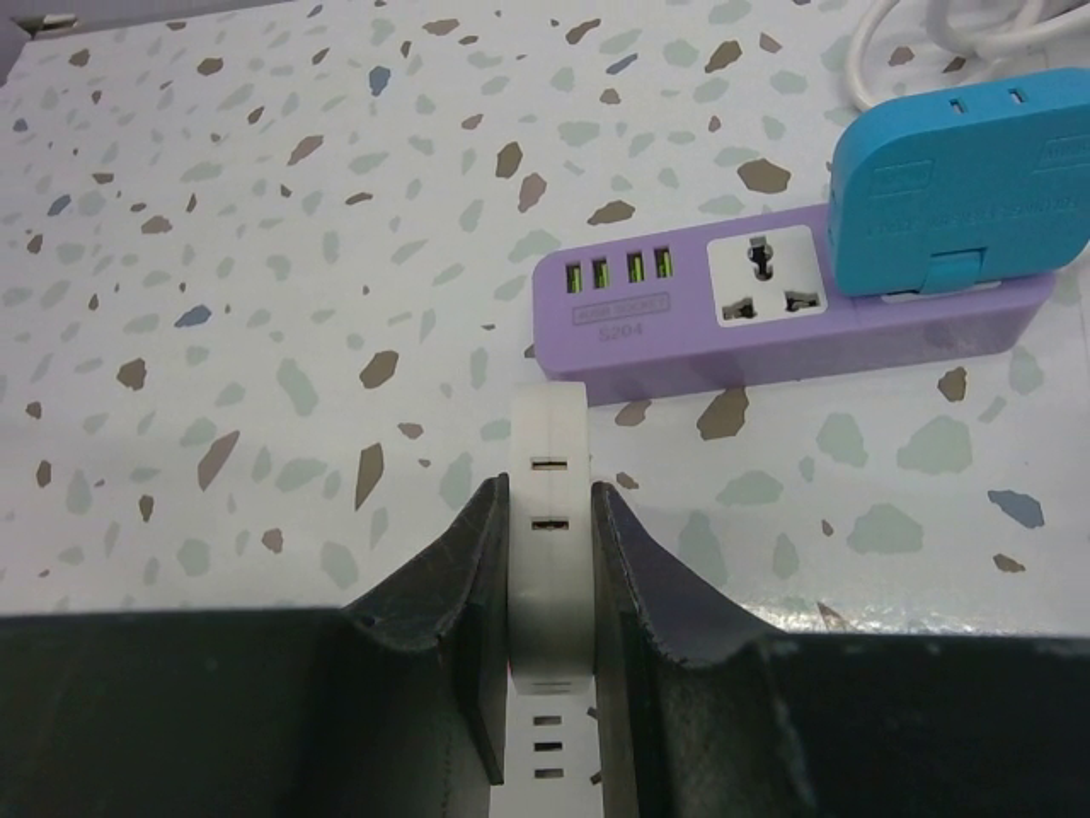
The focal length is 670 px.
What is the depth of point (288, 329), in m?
0.297
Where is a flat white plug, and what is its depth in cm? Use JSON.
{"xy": [549, 495], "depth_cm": 12.8}
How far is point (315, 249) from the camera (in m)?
0.311
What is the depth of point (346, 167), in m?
0.327
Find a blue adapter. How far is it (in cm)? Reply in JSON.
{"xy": [954, 190], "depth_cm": 16.6}
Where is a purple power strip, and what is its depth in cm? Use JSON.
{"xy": [767, 299], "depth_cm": 21.2}
